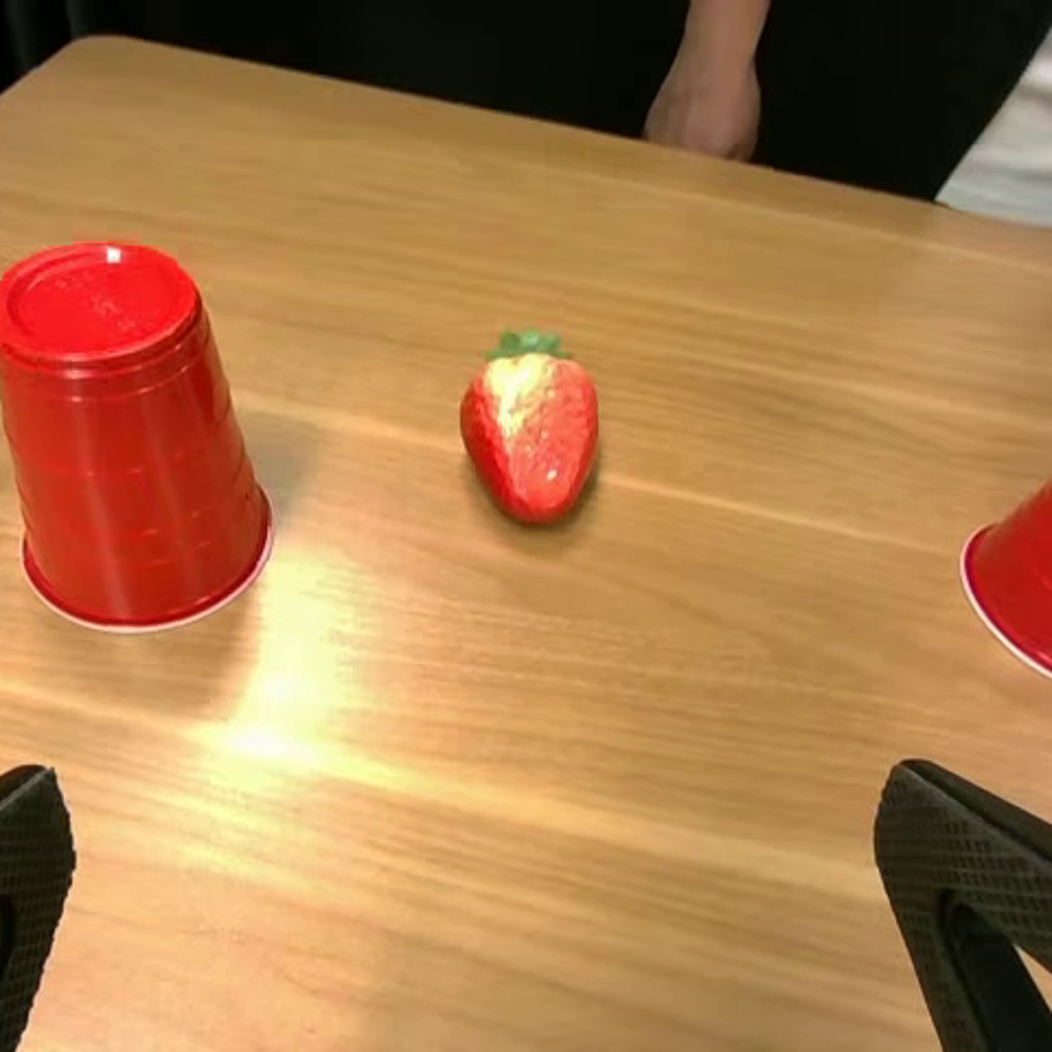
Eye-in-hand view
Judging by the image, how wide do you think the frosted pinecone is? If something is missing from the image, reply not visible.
not visible
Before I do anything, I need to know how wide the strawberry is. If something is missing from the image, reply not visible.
57 mm
